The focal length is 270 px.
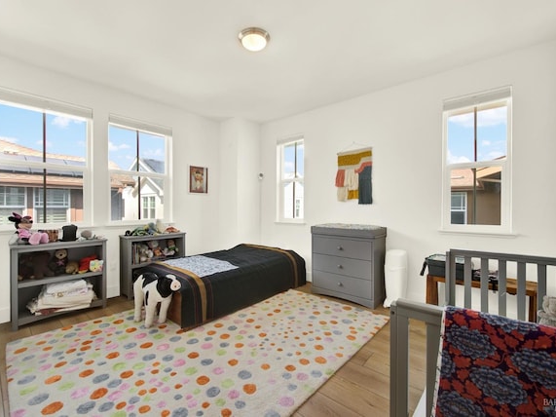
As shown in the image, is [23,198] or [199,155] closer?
[23,198]

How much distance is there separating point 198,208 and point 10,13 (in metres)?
2.85

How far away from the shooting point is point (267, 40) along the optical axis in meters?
2.31

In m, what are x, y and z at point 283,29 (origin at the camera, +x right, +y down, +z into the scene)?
(0.04, -1.47, 2.21)

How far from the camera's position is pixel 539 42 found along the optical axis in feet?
8.21

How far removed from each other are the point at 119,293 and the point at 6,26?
2.84 metres

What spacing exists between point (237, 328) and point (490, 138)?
10.2 feet

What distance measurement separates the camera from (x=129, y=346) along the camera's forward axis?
210 centimetres

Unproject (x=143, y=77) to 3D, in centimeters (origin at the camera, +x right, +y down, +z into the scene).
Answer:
(-154, -149, 299)

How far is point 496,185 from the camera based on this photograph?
9.15 feet

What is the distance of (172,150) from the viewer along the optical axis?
154 inches

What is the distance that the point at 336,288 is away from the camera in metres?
3.28

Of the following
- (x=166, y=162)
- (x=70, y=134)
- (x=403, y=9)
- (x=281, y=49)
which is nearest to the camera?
(x=403, y=9)

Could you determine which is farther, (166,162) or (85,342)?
(166,162)

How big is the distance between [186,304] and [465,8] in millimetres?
3237

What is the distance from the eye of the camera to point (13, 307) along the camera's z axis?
231 cm

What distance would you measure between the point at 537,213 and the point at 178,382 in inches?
129

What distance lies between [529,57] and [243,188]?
3.57m

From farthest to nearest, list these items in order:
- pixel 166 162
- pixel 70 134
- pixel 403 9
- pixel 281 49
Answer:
pixel 166 162
pixel 70 134
pixel 281 49
pixel 403 9

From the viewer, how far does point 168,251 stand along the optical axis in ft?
11.9

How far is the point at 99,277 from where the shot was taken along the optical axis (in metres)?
2.97

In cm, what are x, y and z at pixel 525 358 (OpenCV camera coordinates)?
(65, 39, 74)

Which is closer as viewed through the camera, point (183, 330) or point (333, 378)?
point (333, 378)
